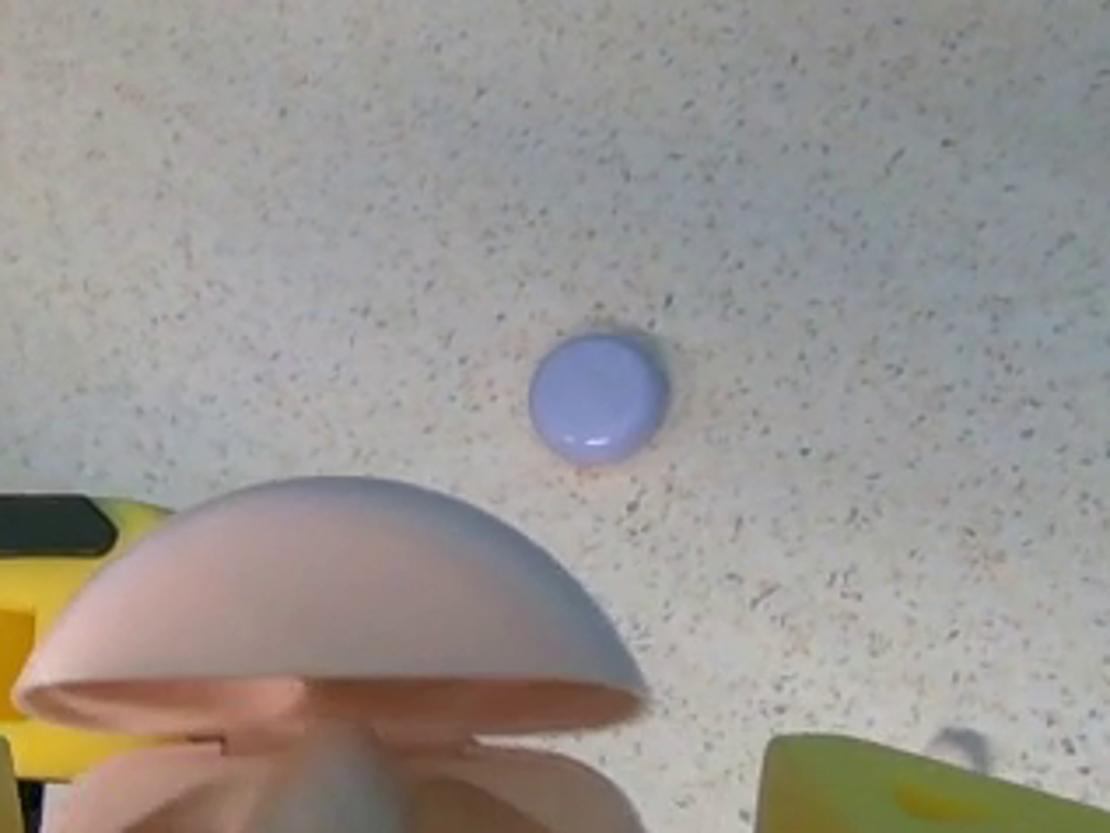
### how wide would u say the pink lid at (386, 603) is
1.8 cm.

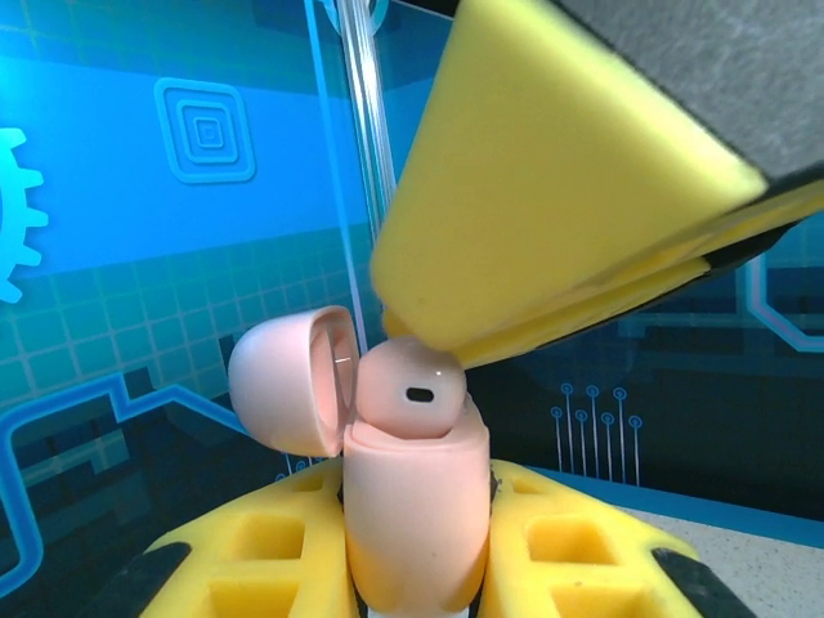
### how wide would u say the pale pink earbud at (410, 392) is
1.5 cm.

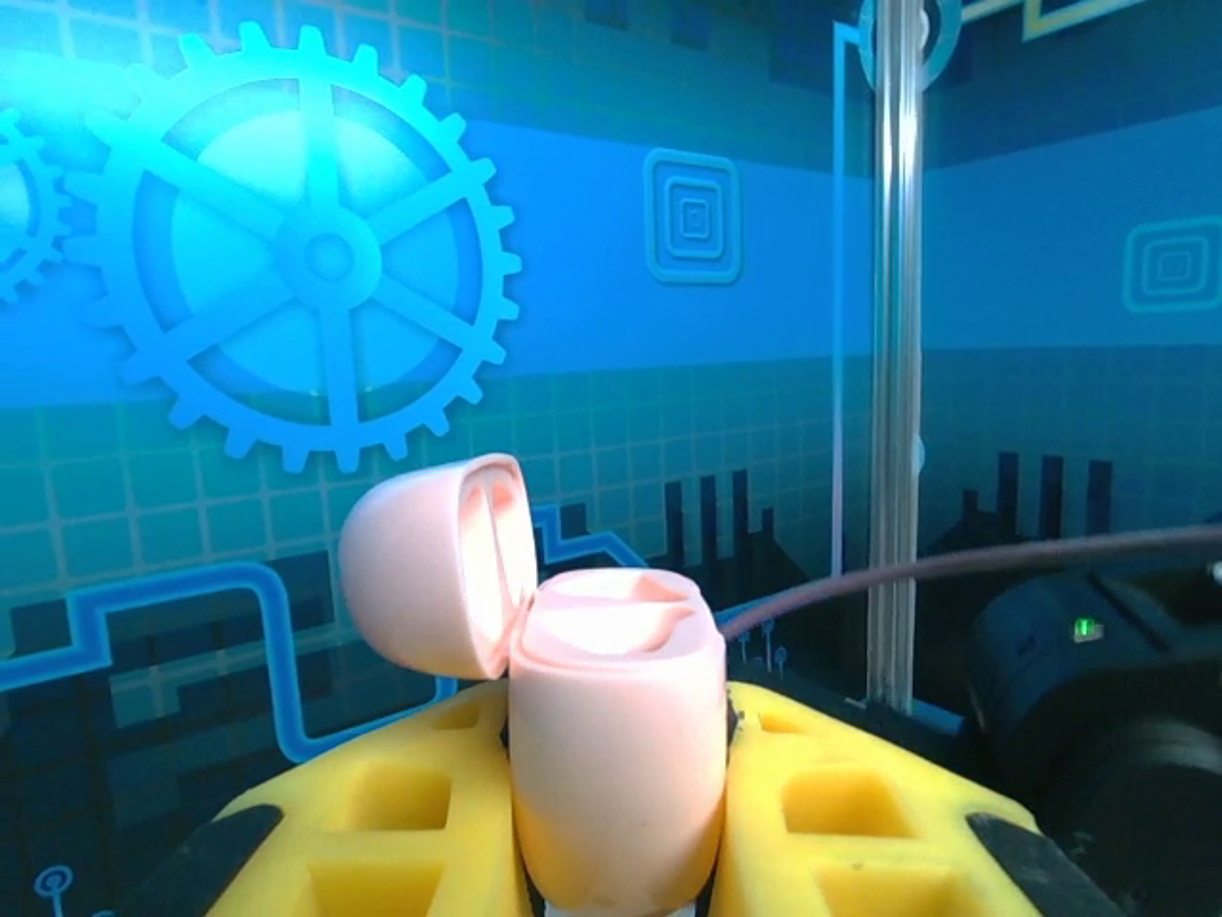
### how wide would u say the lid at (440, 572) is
2.3 cm.

